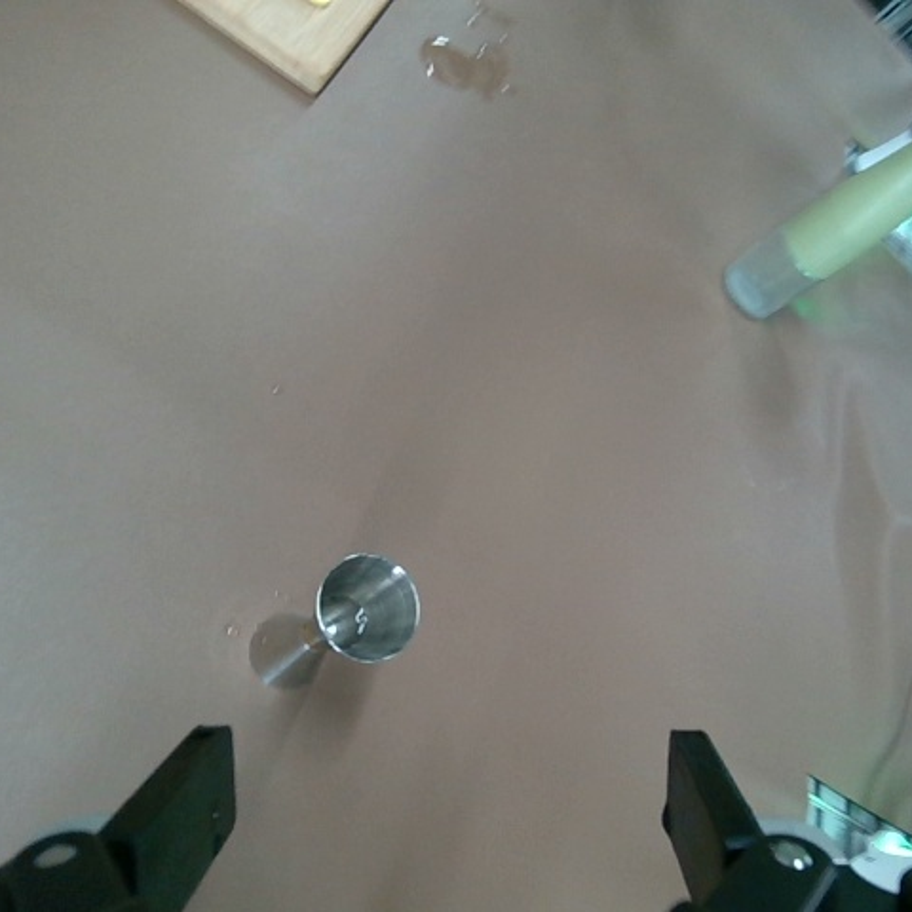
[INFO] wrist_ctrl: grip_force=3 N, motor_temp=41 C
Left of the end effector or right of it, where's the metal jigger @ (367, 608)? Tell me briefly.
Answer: Left.
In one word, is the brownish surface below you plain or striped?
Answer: Plain
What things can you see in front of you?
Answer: I can see a metal jigger, the corner of a wooden board, a clear container with something pale green in it, and some spilled liquid on a brownish surface.
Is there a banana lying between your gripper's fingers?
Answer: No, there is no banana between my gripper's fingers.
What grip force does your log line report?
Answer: The log line reports a grip force of 3 N.
